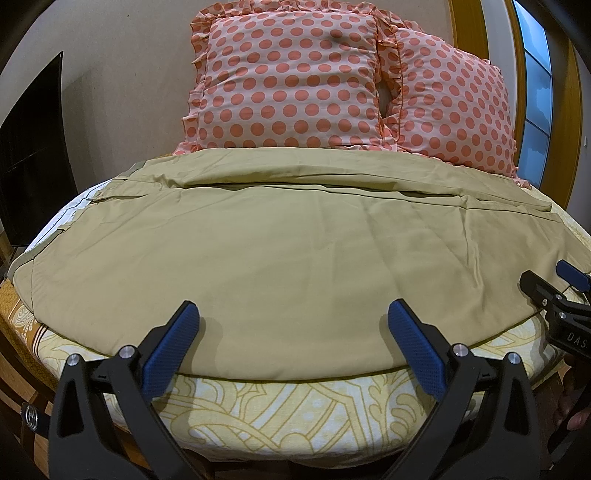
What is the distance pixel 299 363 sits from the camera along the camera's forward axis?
9.8 cm

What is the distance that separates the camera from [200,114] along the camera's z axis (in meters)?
0.428

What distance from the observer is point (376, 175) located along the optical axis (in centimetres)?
26.0

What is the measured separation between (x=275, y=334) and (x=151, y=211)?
204 millimetres

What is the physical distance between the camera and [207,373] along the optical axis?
0.092m

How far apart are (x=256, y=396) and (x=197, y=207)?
0.192 metres

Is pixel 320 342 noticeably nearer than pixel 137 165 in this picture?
Yes

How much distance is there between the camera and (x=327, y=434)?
0.069m

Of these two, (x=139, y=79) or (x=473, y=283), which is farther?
(x=139, y=79)

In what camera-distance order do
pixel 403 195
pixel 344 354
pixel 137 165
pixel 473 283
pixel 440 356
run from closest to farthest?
pixel 440 356 → pixel 344 354 → pixel 473 283 → pixel 403 195 → pixel 137 165

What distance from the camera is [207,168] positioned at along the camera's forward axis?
11.30 inches

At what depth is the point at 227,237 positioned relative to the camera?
7.02 inches

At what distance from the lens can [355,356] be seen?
0.330 feet

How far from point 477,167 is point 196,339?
613 millimetres

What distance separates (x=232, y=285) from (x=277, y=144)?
0.381 metres

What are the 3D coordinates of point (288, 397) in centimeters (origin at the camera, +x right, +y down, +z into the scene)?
(-0.3, 7.1, 8.6)

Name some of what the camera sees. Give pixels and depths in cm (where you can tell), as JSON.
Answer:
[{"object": "yellow patterned sheet", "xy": [295, 417], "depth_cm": 7.7}, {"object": "dark panel", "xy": [29, 147]}]

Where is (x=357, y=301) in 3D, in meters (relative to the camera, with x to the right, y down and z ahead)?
(0.037, 0.035, 0.128)
